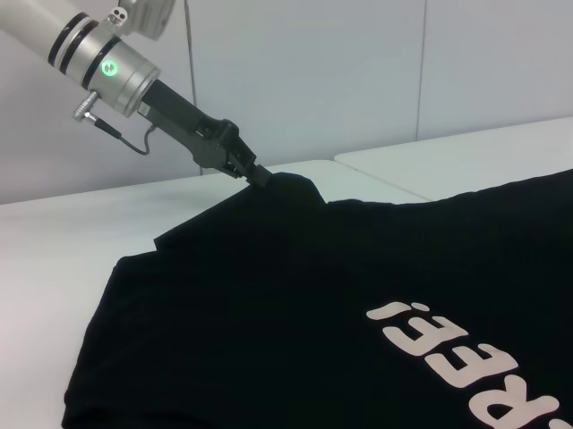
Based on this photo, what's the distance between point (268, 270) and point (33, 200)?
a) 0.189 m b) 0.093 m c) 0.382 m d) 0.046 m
c
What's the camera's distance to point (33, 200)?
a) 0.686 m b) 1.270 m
a
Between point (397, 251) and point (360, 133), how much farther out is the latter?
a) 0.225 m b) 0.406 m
b
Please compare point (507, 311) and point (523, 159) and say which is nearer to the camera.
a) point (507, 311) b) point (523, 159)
a
